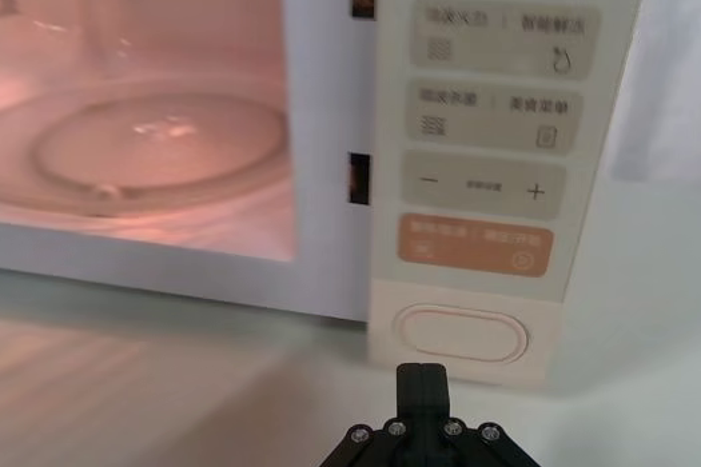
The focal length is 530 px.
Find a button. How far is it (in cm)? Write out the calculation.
Pixel: (459, 336)
Edge pixels: (397, 325), (526, 343)
Apparent size = √((526 - 397)² + (343 - 325)²) = 130 px
Real size ≈ 5.5 cm
Depth = focal length × real size / apparent size = 530 × 5.5 / 130 = 22.4 cm
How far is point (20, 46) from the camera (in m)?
0.433
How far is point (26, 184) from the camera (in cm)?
30.1
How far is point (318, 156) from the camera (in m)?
0.200
